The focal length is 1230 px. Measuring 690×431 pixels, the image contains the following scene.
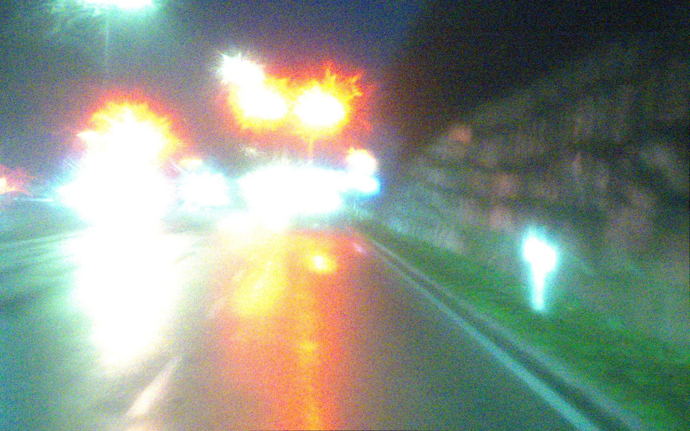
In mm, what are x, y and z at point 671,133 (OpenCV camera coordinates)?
(3135, -734, 11762)

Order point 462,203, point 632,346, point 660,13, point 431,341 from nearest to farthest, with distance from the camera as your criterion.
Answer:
point 632,346
point 431,341
point 660,13
point 462,203

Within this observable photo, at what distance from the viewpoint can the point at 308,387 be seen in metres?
9.87

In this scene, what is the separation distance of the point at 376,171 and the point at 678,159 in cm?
5801

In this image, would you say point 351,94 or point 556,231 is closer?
point 556,231

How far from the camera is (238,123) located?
78.5 m

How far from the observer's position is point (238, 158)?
7861cm

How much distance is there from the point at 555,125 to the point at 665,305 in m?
7.02

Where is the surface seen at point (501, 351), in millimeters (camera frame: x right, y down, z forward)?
(1588, 1392, 12310)

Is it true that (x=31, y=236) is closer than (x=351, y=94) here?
Yes

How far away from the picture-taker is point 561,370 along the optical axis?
417 inches

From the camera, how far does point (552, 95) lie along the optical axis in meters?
18.2

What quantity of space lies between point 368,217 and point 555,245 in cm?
5511

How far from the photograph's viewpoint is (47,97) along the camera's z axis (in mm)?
29004

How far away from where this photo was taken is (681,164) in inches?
446

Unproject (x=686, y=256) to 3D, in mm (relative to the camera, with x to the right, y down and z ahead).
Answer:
(2977, 393, 10675)

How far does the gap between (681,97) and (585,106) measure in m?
4.65

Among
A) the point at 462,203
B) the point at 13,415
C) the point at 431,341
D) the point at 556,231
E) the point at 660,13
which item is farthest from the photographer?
the point at 462,203

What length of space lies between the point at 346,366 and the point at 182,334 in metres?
2.81

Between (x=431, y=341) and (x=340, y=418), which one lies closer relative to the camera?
(x=340, y=418)

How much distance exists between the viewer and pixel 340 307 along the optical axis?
54.4ft

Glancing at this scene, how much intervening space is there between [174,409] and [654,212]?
517 centimetres

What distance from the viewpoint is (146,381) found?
9.78m
